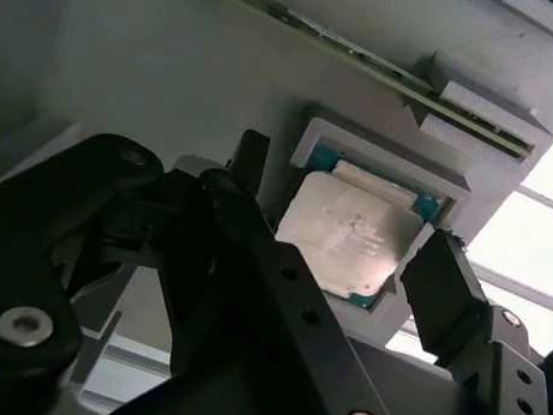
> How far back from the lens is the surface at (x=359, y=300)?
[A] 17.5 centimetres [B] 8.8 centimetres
[A] 17.5 centimetres
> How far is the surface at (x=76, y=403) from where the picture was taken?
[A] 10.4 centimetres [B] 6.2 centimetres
[B] 6.2 centimetres
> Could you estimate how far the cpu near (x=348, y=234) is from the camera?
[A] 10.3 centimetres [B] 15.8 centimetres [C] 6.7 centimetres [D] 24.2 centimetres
[B] 15.8 centimetres
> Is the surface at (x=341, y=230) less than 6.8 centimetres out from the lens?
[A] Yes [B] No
[B] No
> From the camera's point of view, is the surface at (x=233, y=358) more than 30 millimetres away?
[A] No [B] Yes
[B] Yes
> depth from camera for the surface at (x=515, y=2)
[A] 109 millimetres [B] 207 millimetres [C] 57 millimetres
[A] 109 millimetres
